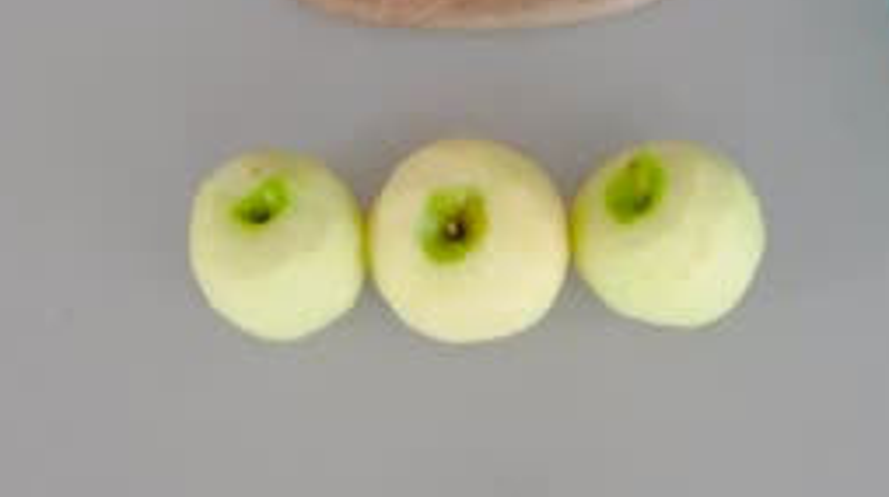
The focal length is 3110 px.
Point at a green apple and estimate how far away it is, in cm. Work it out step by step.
Location: (467, 243)
Endpoints: (453, 141), (481, 341)
Span in pixels = √((481 − 453)² + (341 − 141)²) = 202 px
Actual span ≈ 6.5 cm
Depth = focal length × actual span / span in pixels = 3110 × 6.5 / 202 = 100.1 cm
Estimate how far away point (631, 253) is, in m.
1.001
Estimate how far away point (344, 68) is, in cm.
108.9
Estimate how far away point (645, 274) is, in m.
1.002
